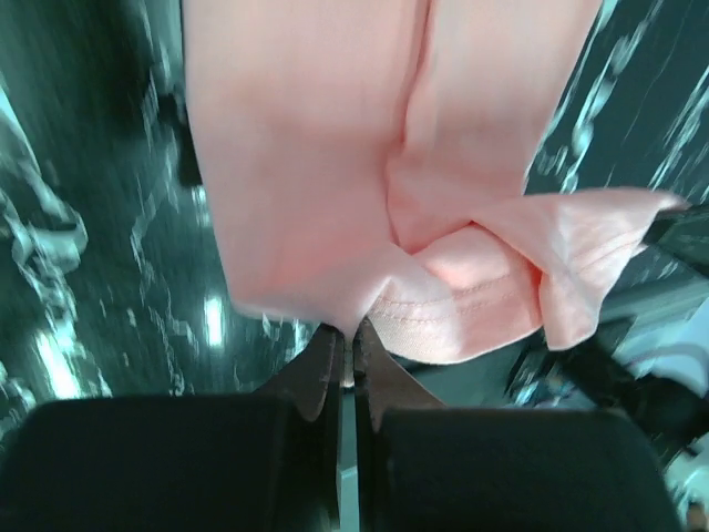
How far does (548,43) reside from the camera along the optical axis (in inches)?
9.58

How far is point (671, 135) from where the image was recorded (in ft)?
1.18

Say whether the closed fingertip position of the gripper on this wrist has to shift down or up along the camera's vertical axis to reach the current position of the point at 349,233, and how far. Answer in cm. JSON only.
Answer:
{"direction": "up", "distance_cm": 3.9}

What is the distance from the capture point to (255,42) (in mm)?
174

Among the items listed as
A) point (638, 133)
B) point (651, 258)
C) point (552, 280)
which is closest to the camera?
point (552, 280)

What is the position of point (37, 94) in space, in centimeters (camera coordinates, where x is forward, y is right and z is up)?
(15.5, -11.6, 6.4)

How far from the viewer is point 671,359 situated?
2.351 feet

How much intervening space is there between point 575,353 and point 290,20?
47.3cm

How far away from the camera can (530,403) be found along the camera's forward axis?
540 mm

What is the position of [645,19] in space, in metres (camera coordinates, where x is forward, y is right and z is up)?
(0.270, 0.182, 0.158)

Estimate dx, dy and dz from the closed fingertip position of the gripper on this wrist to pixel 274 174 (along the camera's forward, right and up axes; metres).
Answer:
(0.057, -0.037, 0.065)

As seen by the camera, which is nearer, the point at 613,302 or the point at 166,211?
the point at 166,211

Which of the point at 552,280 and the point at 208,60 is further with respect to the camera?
the point at 552,280

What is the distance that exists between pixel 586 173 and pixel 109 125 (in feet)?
1.06

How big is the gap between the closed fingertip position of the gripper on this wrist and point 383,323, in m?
0.01

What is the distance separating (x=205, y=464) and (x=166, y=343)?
0.24 metres

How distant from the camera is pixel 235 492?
3.0cm

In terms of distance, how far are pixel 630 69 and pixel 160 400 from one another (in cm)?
35.7

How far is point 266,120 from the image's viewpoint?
0.631 feet

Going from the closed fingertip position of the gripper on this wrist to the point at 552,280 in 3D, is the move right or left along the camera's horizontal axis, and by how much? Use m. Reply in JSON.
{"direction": "right", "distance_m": 0.091}

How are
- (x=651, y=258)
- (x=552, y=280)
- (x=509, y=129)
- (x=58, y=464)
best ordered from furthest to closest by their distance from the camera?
(x=651, y=258), (x=509, y=129), (x=552, y=280), (x=58, y=464)

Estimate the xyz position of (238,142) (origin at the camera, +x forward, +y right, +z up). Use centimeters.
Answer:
(19.1, -5.2, 5.7)

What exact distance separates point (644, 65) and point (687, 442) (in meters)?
0.34

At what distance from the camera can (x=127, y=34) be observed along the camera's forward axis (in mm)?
157

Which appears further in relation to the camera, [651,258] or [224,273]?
[651,258]

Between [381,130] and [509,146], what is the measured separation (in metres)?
0.10

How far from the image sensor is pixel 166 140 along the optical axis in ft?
0.60
